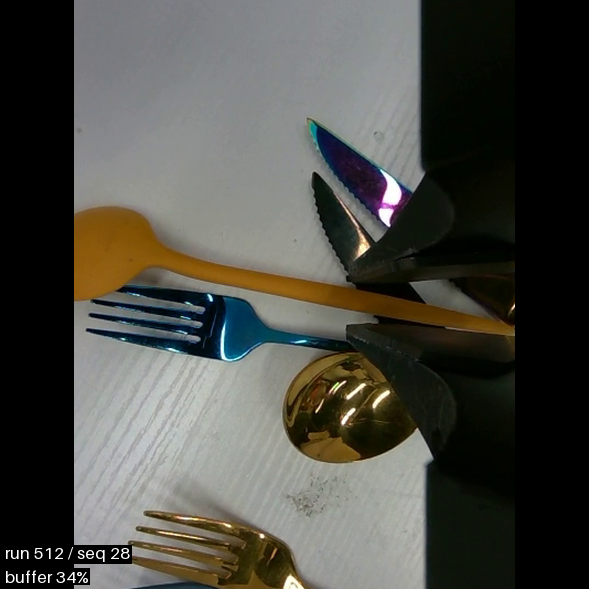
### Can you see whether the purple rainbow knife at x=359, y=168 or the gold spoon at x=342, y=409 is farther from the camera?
purple rainbow knife

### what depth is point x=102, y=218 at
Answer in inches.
6.1

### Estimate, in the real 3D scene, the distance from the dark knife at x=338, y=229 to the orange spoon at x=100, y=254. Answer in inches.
3.4

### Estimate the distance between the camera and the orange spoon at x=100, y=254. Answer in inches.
5.9

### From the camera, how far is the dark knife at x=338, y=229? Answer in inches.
6.5

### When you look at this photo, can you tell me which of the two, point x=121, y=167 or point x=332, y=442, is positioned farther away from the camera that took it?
point x=121, y=167

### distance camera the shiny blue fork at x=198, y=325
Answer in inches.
6.3

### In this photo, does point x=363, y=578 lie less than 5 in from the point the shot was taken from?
Nope

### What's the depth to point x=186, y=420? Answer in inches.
6.3

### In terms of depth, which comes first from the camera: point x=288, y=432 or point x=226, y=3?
point x=288, y=432

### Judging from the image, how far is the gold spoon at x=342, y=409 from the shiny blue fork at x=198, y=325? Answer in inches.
2.4

